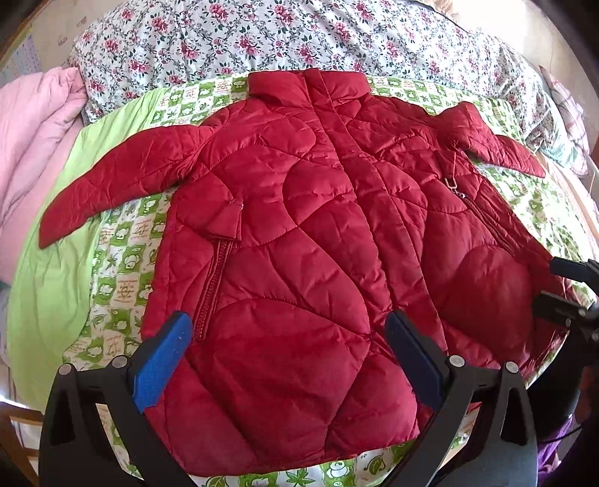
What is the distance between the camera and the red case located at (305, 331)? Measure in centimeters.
No red case in view, so I can't say.
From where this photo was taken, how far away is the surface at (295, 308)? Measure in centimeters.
About 19.9 cm.
